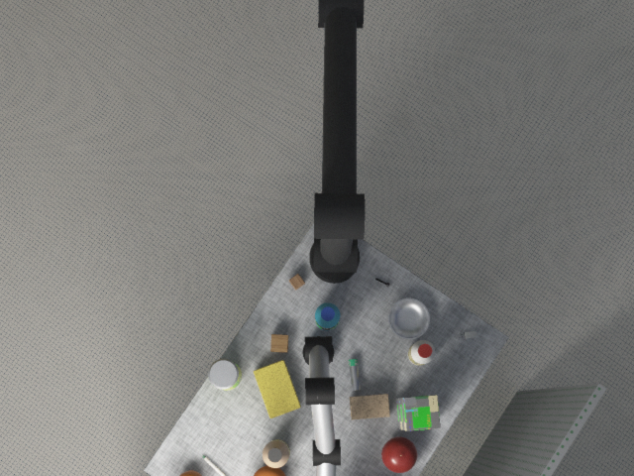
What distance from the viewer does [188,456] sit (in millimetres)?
2582

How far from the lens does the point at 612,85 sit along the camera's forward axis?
143.88 inches

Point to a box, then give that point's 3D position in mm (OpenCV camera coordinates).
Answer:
(418,413), at (209, 360, 2382)

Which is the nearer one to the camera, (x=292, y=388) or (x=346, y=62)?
(x=346, y=62)

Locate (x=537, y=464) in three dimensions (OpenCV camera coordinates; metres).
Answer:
(0.491, 0.505, 2.576)

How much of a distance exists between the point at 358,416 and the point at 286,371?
0.611 feet

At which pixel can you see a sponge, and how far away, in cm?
(276, 389), 256.6 cm

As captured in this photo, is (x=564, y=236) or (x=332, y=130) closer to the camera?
(x=332, y=130)

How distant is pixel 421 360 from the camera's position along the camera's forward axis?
2502mm

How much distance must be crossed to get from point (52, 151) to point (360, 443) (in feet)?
5.130

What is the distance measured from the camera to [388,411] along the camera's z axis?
2.562 meters

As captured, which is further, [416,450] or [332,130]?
[416,450]

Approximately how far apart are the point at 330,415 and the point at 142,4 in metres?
1.836

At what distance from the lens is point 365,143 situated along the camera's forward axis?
3.624 metres

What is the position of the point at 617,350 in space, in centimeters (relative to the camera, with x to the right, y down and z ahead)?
(91.9, 34.4, 353.1)

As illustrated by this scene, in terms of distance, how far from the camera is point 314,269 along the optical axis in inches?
99.20

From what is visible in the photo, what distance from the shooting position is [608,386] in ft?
11.533

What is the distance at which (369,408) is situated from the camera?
2.563 metres

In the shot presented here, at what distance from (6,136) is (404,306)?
63.39 inches
